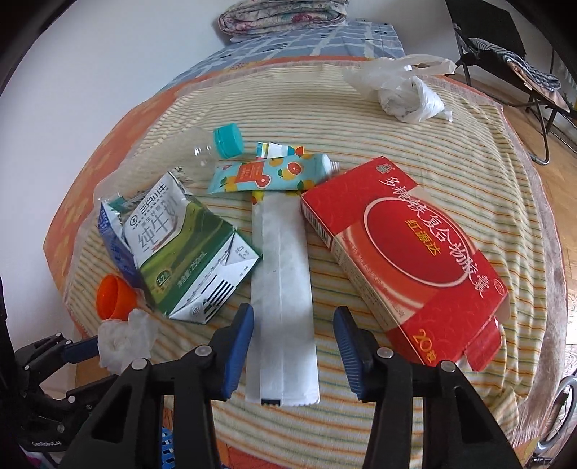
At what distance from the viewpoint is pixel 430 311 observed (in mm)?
96

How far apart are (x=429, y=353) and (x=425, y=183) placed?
133mm

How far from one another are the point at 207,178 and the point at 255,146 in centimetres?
5.8

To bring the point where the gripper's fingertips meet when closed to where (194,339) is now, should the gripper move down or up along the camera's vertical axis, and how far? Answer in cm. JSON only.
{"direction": "down", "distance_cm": 2.7}

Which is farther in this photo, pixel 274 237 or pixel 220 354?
pixel 274 237

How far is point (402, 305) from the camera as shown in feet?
0.333

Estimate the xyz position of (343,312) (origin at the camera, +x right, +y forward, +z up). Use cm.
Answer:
(2.5, 10.3, -3.0)

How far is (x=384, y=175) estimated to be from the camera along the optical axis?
0.454 ft

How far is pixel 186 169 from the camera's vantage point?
0.173 meters

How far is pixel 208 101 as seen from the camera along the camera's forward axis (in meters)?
0.294

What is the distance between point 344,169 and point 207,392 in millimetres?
177

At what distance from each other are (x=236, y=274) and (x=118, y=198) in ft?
0.552

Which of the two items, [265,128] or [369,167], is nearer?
[369,167]

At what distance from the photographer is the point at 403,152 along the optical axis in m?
0.170

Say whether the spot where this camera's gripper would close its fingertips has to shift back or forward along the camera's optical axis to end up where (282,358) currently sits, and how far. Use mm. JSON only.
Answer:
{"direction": "back", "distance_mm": 21}

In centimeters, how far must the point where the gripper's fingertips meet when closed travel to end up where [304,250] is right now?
3.9

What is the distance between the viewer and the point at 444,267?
0.337 ft

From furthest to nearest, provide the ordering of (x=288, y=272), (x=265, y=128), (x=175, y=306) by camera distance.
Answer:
(x=265, y=128), (x=288, y=272), (x=175, y=306)

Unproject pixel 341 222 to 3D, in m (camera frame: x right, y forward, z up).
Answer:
(0.030, 0.127, 0.017)

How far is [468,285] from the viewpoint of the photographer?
0.095 metres

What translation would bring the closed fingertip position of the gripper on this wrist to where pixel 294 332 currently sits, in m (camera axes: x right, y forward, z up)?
(0.001, -0.014, -0.008)

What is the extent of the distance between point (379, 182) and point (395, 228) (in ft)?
0.124

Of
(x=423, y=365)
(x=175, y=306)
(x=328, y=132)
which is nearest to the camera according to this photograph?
(x=423, y=365)

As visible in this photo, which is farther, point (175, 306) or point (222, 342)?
point (175, 306)

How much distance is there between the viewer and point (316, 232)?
155 mm

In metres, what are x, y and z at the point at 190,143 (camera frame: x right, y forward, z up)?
(-0.091, 0.171, 0.098)

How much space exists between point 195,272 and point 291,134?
168 millimetres
